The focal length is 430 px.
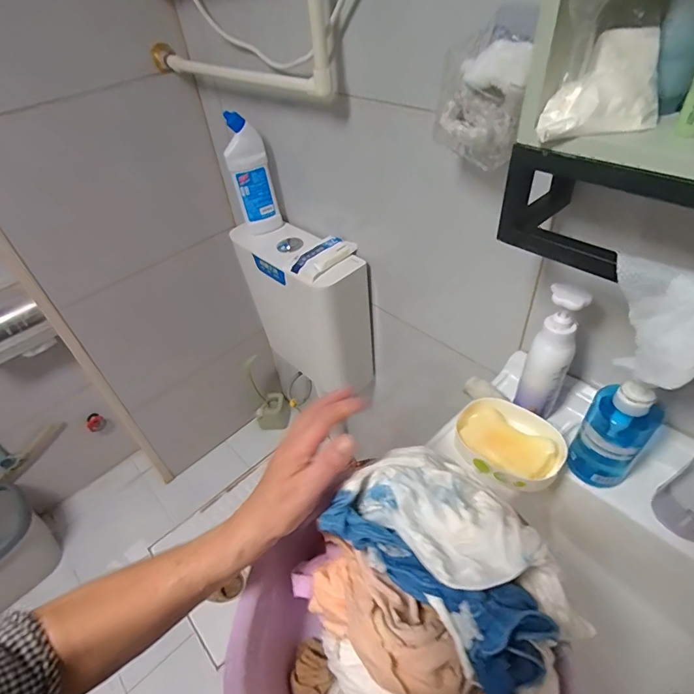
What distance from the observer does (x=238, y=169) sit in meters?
0.901

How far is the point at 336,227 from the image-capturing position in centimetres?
102.9

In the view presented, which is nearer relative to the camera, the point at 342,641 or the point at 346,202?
the point at 342,641

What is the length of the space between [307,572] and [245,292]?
118.5cm

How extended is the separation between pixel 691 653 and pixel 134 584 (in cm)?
62.1

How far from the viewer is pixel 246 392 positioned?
1.669m

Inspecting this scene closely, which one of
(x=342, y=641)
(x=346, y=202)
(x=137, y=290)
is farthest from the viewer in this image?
(x=137, y=290)

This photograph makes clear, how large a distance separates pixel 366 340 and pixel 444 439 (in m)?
0.440

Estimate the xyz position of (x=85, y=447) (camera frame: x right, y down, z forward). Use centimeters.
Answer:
(-95.0, 36.6, 156.2)

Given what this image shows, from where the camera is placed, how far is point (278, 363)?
63.65 inches

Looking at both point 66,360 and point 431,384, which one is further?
point 431,384

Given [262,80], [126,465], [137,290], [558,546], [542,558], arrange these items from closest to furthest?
[542,558] < [558,546] < [262,80] < [137,290] < [126,465]

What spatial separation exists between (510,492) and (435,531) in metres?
0.258

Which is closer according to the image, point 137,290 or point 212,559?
point 212,559

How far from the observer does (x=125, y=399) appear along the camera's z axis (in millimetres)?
1539

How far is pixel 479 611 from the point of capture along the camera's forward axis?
0.948 feet

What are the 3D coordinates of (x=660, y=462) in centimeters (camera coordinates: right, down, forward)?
(40.3, 14.9, 55.4)

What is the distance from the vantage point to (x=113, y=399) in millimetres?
1524

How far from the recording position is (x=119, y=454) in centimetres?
164.2

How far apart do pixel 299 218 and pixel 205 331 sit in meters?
0.673

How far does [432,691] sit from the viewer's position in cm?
29.5

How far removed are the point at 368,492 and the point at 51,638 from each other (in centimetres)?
25.4

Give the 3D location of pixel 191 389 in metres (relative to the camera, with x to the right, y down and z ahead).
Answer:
(-0.580, 0.157, 1.606)
